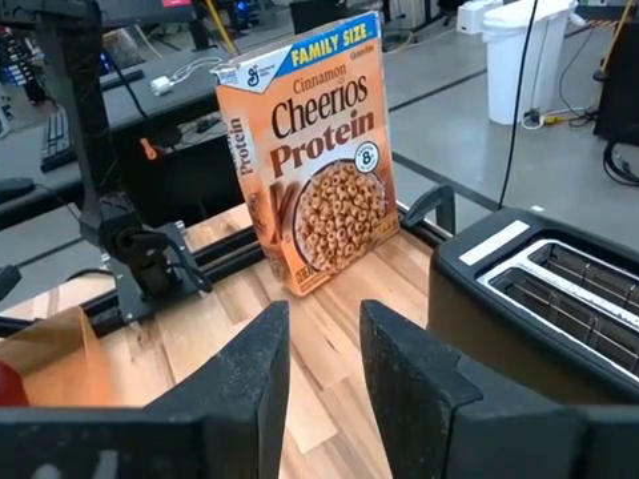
Along the tool axis, the cereal box at (308,159) sits beyond the tool tip by 43cm.
